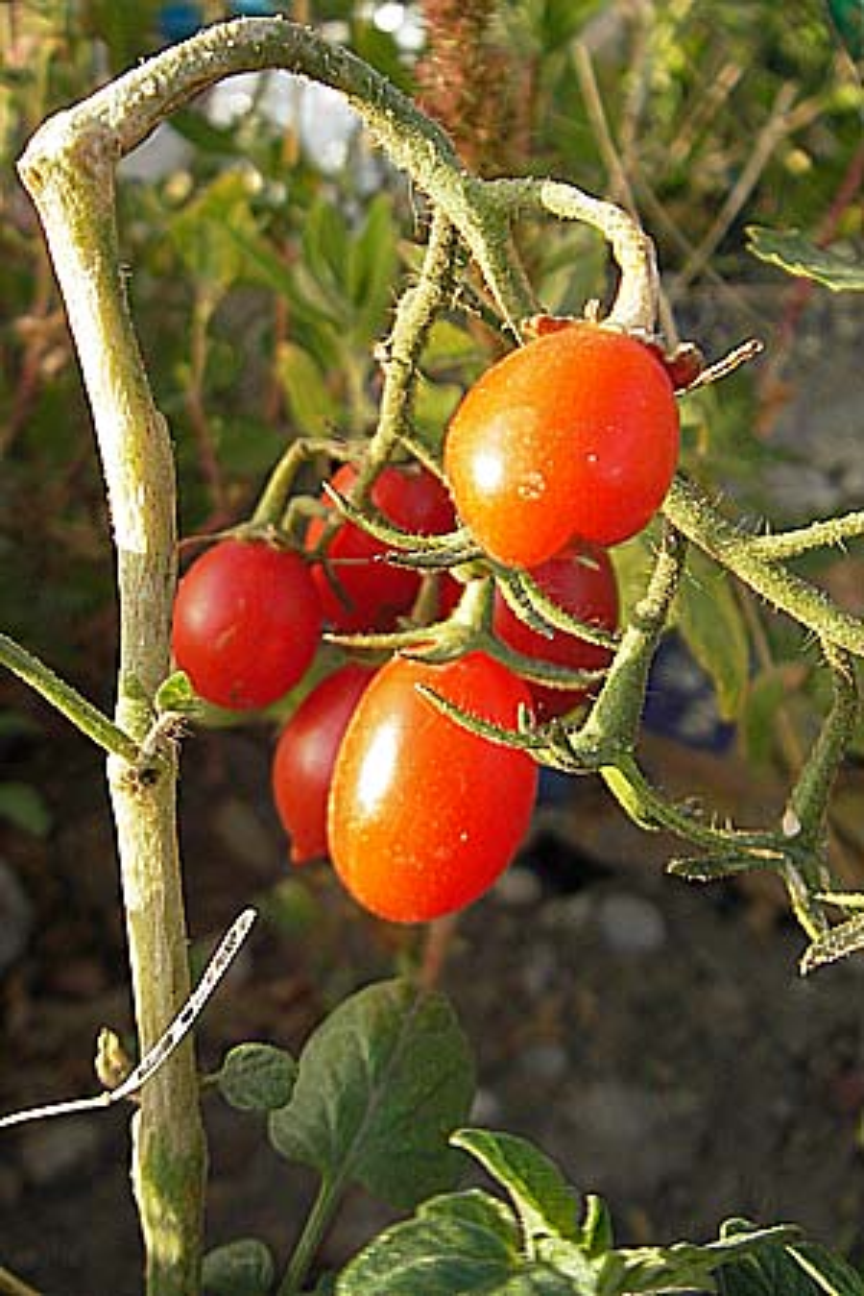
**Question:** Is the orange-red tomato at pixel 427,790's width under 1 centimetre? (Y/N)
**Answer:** N

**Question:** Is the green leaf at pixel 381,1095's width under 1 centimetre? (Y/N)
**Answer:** N

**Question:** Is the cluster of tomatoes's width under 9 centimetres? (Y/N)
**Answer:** Y

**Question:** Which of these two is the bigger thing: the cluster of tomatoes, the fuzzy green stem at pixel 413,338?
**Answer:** cluster of tomatoes

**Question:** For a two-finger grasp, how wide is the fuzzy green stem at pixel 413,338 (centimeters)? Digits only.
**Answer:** 0.4

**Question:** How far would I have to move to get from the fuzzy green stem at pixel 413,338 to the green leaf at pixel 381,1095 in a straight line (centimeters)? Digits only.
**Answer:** 13.5

